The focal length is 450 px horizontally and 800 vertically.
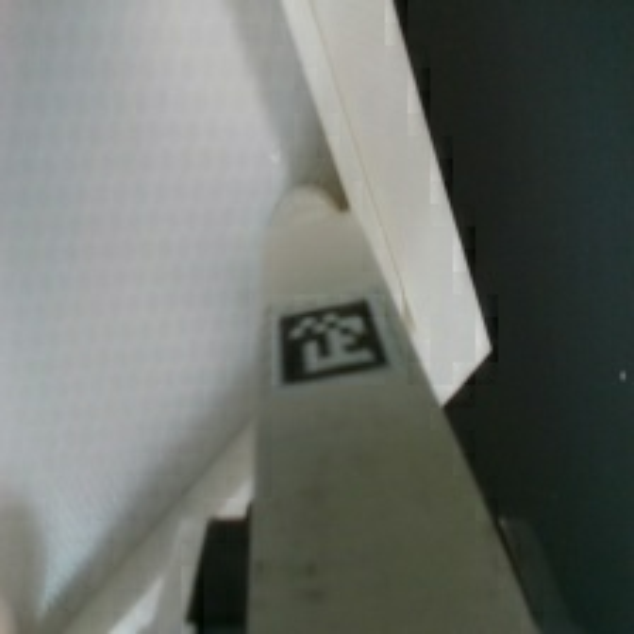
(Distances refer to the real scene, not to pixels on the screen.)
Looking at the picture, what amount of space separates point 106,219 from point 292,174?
0.068 meters

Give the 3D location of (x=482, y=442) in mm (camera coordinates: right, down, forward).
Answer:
(72, 33, 200)

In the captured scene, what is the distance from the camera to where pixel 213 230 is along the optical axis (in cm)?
16.7

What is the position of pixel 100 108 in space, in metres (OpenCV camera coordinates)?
(-0.076, -0.039, 0.154)

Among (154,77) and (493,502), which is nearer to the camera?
(154,77)

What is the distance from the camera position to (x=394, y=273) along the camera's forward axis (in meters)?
0.150

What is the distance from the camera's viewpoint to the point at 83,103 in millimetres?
154

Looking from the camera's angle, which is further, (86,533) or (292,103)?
(86,533)

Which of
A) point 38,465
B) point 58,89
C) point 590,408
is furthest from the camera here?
point 590,408

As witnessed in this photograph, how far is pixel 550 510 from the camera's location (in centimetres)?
21.2

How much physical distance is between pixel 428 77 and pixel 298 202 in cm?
5.5

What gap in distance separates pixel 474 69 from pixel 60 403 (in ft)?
0.567

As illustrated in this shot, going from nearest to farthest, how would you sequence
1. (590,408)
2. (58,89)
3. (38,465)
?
(58,89) → (38,465) → (590,408)

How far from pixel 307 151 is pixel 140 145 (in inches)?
2.32

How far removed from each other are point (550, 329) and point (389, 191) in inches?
3.72

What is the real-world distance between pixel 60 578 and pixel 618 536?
0.843 ft

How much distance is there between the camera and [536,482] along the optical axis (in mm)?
208

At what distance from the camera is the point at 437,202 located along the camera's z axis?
5.77 inches

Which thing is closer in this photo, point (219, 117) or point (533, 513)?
point (219, 117)

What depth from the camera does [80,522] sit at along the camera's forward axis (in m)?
0.184

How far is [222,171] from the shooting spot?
6.41 inches

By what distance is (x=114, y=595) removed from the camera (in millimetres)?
183

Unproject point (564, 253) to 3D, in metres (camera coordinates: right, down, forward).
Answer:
(0.101, -0.014, 0.187)
